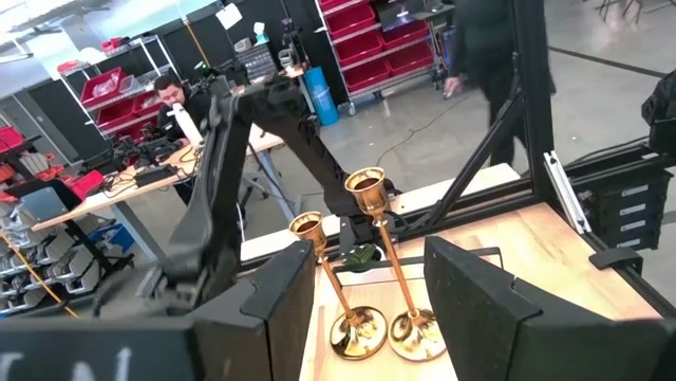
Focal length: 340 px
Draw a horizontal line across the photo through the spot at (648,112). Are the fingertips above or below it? Below
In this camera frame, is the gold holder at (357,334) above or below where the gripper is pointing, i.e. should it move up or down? Down
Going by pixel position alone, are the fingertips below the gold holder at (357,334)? No
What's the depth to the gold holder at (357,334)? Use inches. 14.5 inches
